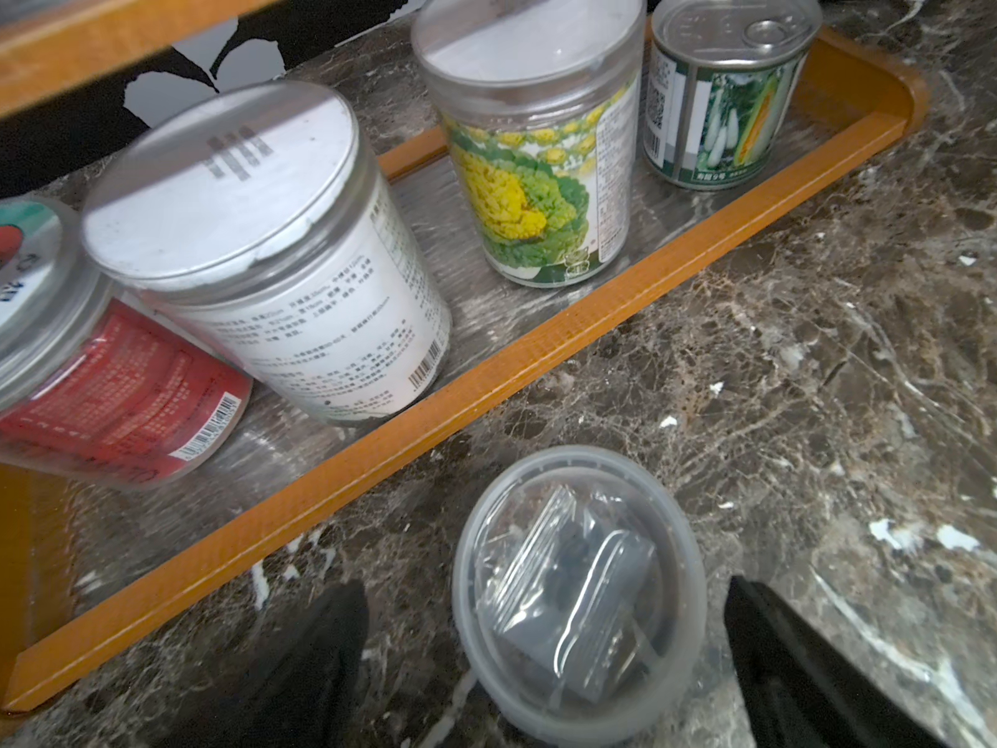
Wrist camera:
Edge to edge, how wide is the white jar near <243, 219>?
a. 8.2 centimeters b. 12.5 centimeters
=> a. 8.2 centimeters
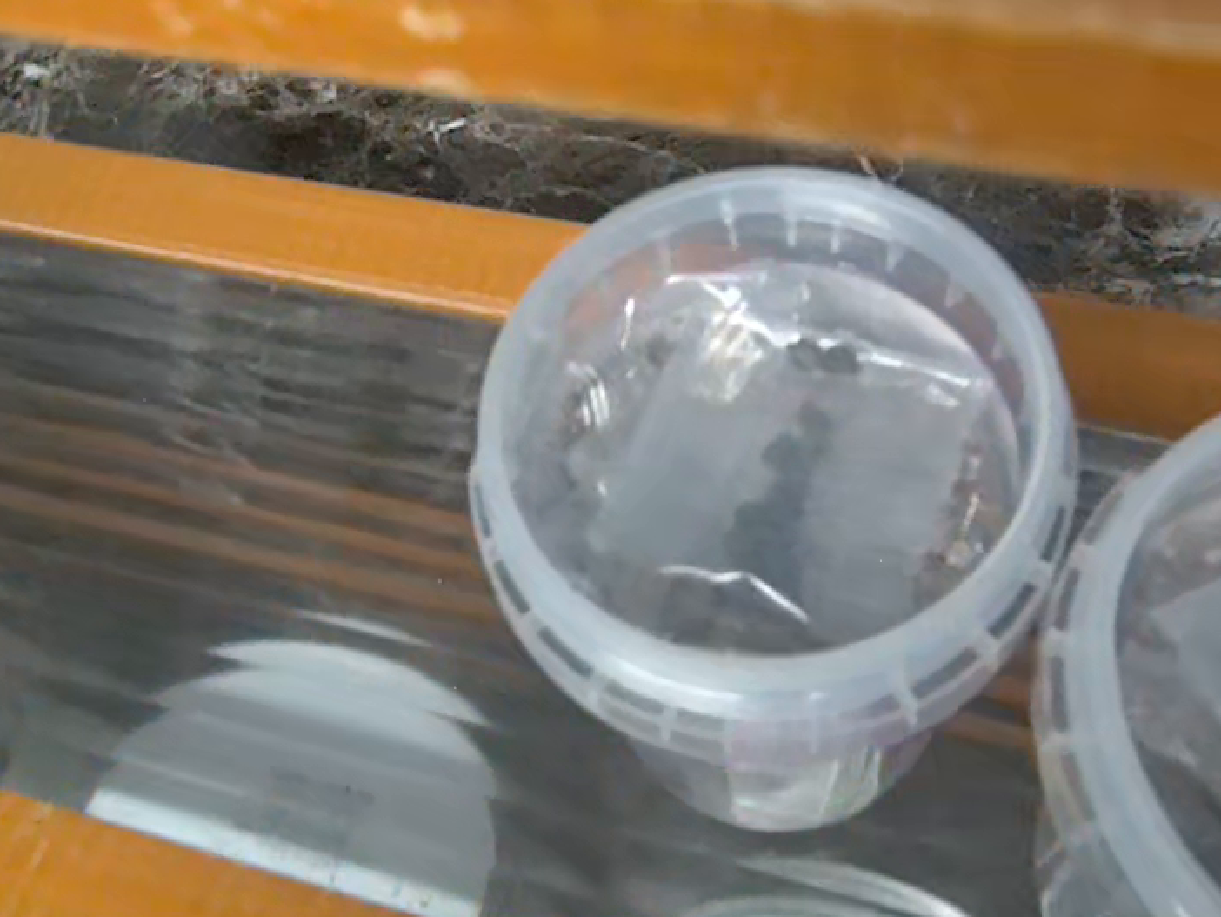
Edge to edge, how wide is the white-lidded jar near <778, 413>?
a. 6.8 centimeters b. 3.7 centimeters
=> a. 6.8 centimeters
